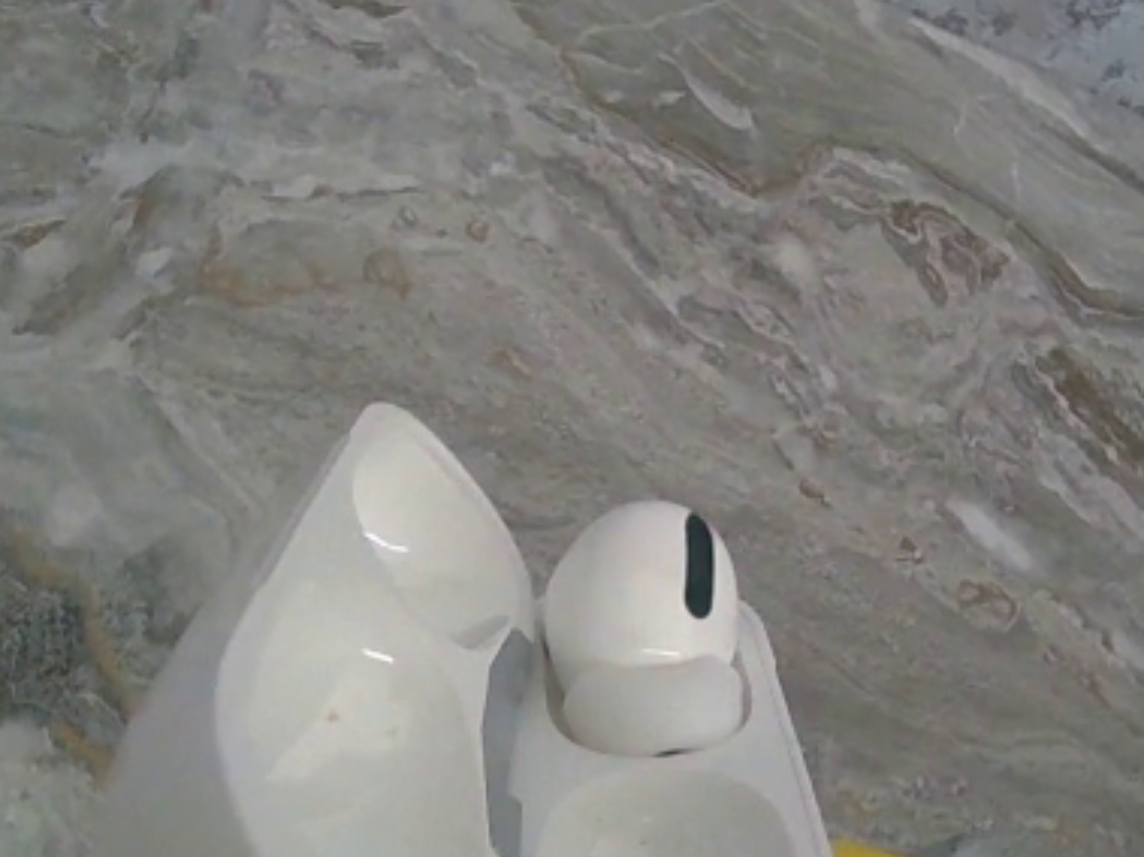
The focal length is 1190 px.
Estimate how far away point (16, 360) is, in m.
0.277
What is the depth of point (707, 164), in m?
0.404
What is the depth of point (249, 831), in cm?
5.4
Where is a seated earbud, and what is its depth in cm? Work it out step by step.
Position in the image: (641, 598)
Endpoints: (544, 635), (734, 623)
Apparent span = sqrt((734 - 544)**2 + (635 - 623)**2) = 190 px
Real span ~ 1.3 cm
Distance from the camera = focal length * real span / apparent span = 1190 * 1.3 / 190 = 8.1 cm
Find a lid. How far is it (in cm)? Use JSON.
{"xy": [378, 650], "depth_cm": 6.7}
